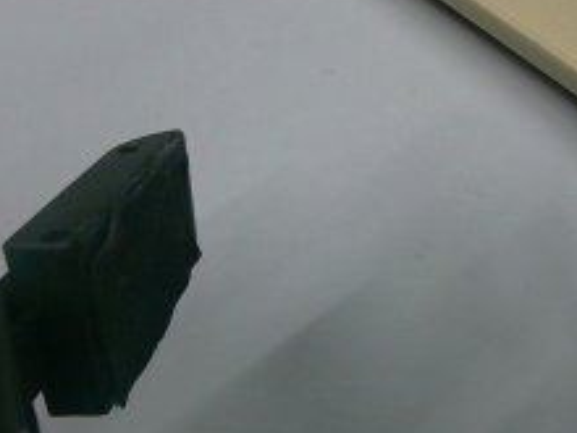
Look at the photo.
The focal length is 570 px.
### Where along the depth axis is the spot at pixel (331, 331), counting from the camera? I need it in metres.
0.126 metres.

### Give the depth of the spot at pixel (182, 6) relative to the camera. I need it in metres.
0.191 metres.

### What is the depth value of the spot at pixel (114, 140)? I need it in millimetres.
165 millimetres.

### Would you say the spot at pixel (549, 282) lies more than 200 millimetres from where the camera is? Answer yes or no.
No.

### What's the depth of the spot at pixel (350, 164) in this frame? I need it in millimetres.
148 millimetres.

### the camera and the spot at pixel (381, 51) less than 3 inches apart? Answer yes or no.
No.

